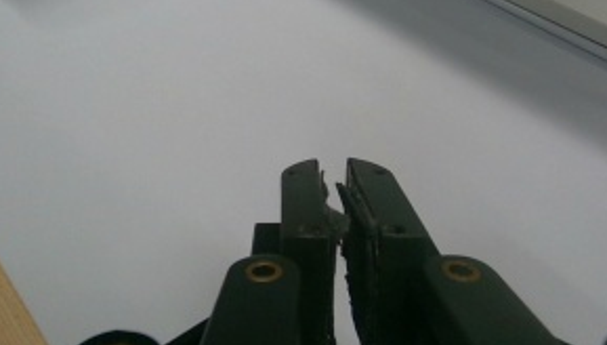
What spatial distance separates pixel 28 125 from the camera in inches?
8.41

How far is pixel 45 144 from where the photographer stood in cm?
20.7

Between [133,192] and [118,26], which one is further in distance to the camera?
[118,26]

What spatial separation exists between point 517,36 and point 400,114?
7.1 cm

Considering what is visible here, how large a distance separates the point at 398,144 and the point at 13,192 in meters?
0.167

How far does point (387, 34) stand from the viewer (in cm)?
22.3

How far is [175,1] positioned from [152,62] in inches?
1.76

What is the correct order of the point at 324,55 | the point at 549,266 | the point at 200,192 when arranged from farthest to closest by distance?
the point at 324,55
the point at 200,192
the point at 549,266

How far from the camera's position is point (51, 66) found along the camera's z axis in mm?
232

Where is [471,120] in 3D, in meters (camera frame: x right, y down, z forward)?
(0.071, -0.022, 0.195)

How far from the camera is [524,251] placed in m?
0.166

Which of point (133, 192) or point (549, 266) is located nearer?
point (549, 266)

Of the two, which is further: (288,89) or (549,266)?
(288,89)

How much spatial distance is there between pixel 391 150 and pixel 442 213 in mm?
34

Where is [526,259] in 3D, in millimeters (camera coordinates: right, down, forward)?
(79, 31, 164)

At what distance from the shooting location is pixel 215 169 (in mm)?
194

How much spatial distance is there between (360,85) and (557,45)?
3.63 inches

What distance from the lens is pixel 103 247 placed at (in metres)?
0.180

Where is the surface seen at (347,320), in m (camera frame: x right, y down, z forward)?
(0.015, 0.051, 0.158)

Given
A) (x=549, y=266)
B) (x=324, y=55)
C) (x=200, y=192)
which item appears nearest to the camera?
(x=549, y=266)

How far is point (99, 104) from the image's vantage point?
0.711ft

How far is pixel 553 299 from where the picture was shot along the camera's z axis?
157 mm

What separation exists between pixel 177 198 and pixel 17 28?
0.499 ft
